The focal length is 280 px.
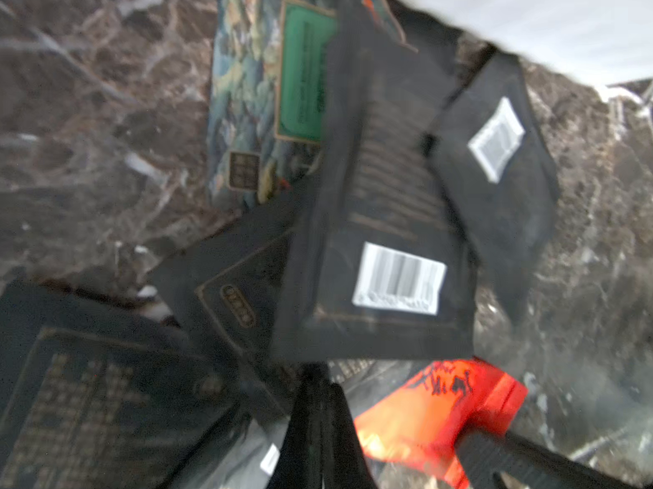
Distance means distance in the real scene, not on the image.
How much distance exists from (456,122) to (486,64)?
33 millimetres

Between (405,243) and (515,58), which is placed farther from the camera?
(515,58)

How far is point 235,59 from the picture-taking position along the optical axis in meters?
0.079

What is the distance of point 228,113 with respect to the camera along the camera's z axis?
7.9 centimetres

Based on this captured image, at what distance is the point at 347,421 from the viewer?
7.7 cm

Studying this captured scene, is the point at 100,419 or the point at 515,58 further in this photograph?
the point at 515,58

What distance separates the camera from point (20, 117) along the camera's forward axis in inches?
2.61

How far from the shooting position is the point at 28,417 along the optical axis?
0.075 meters

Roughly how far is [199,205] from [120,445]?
0.228 feet

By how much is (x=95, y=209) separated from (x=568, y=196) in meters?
0.208

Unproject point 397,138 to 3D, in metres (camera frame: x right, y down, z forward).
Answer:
(0.022, -0.031, 0.085)

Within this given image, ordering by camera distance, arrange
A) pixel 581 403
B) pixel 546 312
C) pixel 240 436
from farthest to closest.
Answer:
pixel 581 403, pixel 546 312, pixel 240 436

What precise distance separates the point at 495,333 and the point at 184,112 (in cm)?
16.4

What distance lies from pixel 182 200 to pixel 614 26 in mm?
139

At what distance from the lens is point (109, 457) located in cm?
8.3

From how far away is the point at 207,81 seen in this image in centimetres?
8.0

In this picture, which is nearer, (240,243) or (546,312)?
(240,243)

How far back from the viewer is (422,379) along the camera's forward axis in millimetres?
116

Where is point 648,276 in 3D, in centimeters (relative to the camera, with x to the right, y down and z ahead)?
(22.9, 2.1, 20.0)

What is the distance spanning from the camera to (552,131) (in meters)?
0.138

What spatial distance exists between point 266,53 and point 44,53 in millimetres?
53

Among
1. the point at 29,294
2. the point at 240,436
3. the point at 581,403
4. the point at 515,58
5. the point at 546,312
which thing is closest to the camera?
the point at 29,294

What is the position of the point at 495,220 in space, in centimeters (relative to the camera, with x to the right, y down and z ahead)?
(6.8, -0.9, 11.3)
